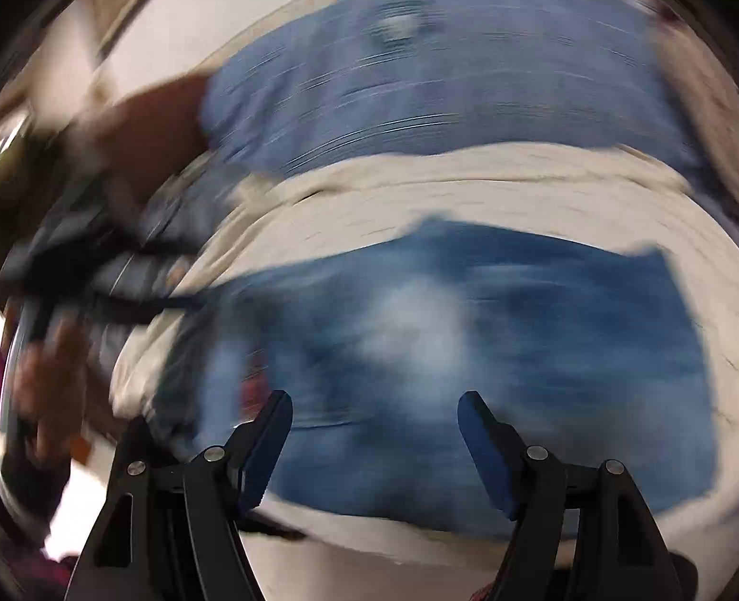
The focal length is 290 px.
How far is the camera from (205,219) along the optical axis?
0.502 metres

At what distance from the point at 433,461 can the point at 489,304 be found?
0.111 metres

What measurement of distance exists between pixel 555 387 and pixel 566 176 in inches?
12.55

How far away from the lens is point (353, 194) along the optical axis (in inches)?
17.99

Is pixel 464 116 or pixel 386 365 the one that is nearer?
pixel 386 365

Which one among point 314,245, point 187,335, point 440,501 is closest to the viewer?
point 440,501

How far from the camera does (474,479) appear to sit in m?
0.134

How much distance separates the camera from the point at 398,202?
0.379 m

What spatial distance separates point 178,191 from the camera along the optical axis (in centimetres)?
55.3

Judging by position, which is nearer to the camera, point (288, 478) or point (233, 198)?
point (288, 478)

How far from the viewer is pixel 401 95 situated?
0.436 meters

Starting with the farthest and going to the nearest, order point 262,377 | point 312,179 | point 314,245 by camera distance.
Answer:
1. point 312,179
2. point 314,245
3. point 262,377

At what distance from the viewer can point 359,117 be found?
1.577 feet

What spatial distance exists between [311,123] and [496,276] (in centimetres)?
51.6

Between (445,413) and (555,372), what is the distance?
2.87 inches

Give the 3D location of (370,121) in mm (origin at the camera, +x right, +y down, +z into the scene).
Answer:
(2, -338, 478)

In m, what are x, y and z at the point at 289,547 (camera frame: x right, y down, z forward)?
(-0.168, 0.502, 0.424)

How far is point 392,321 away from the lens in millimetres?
205

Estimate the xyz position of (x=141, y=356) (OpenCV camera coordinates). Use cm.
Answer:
(-29.0, 6.7, 28.3)

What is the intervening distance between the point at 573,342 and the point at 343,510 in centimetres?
18.3

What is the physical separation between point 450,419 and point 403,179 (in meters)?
0.378

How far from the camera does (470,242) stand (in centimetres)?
22.2

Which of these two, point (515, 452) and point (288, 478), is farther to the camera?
point (288, 478)
